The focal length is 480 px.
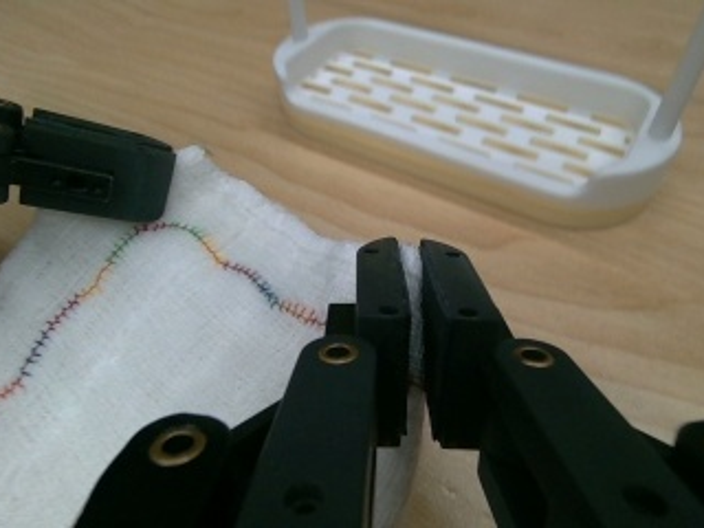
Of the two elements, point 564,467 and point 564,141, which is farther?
point 564,141

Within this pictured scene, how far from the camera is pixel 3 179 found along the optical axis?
130 millimetres

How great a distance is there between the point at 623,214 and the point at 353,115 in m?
0.107

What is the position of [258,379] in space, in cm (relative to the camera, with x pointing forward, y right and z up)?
(11.5, -2.2, -2.7)

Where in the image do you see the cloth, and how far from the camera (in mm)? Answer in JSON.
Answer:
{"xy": [126, 331], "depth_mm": 126}

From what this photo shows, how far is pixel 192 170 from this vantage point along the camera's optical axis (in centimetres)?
15.7

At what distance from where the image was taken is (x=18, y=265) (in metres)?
0.154

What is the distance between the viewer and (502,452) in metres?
0.070

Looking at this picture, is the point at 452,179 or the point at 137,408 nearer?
the point at 137,408

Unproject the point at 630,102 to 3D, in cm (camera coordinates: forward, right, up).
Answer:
(18.1, 10.9, 6.3)

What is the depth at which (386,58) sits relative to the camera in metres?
0.230

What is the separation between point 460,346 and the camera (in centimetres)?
7.4

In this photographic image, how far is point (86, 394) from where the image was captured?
11.8cm

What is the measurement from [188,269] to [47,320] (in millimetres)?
39

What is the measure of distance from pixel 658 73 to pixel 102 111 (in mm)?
276

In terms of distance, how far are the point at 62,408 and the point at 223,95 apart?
0.573ft

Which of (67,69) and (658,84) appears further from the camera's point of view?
(67,69)

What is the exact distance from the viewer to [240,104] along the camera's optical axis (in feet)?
0.776
